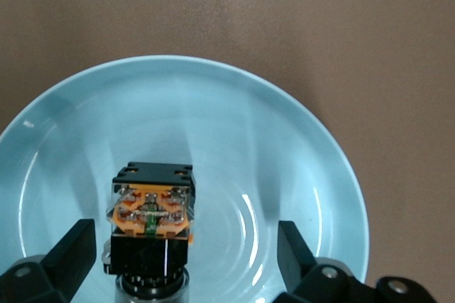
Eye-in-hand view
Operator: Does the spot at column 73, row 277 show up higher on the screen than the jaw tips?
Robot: No.
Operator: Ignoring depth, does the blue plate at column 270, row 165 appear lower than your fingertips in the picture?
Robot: No.
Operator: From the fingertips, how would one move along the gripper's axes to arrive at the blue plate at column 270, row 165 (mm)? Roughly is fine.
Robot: 42 mm to the right, 41 mm up and 9 mm back in the hand's frame.
